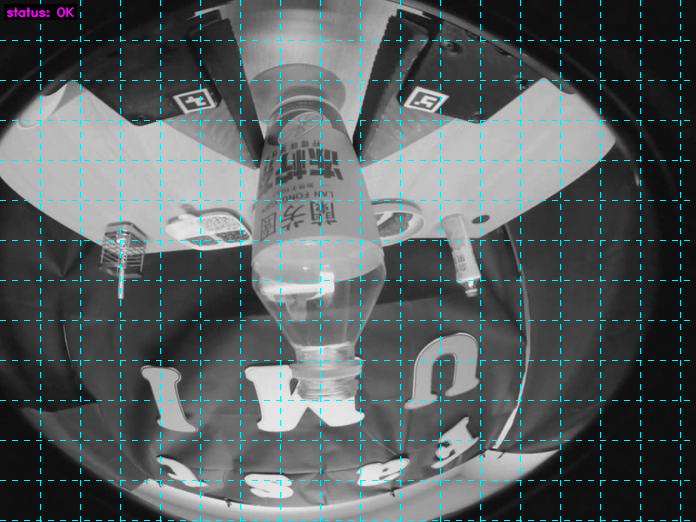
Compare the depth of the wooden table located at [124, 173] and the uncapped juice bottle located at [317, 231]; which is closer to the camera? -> The uncapped juice bottle
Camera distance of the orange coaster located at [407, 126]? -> 9.1 cm
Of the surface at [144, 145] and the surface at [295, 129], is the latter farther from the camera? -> No
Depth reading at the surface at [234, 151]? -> 10.4 cm
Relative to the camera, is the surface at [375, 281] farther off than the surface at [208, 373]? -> No
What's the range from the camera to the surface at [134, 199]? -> 23.2 cm
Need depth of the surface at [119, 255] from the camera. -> 28.1 cm
